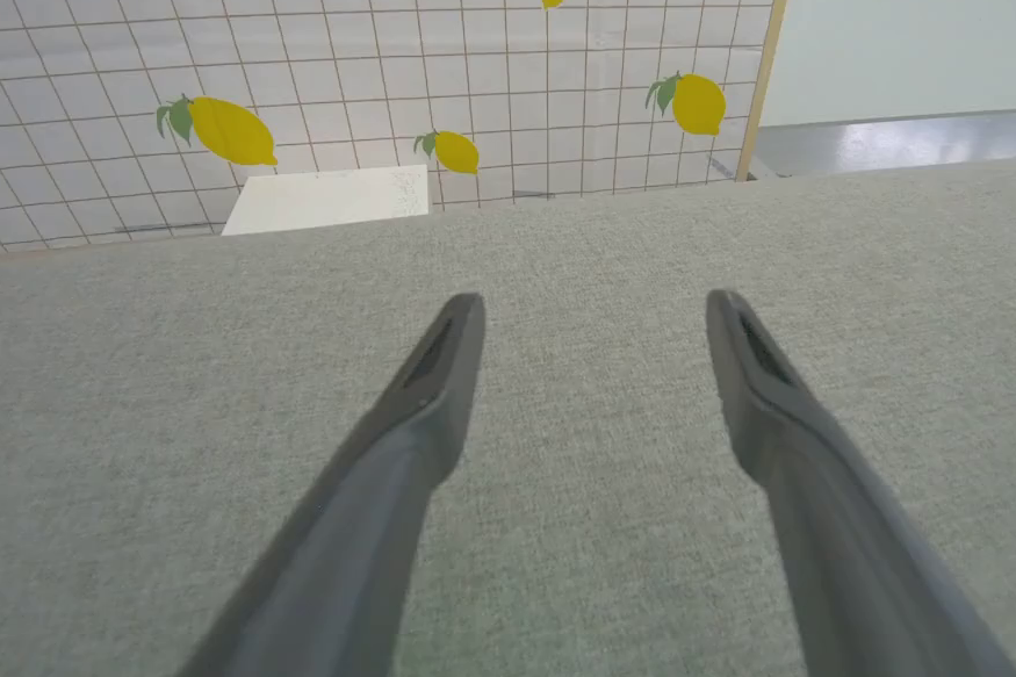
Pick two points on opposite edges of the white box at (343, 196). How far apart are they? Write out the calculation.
True span ≈ 22.4 cm
Endpoints: (233, 206), (428, 189)
Span in the image = √((428 − 233)² + (206 − 189)²) = 196 px
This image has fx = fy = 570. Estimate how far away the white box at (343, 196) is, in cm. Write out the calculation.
Depth = focal length × true span / span in the image = 570 × 22.4 / 196 = 65.1 cm
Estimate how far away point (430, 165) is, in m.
0.756
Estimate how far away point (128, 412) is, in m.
0.163
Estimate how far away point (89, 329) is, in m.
0.194
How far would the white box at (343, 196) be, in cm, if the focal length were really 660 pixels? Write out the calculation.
Depth = focal length × true span / span in the image = 660 × 22.4 / 196 = 75.4 cm
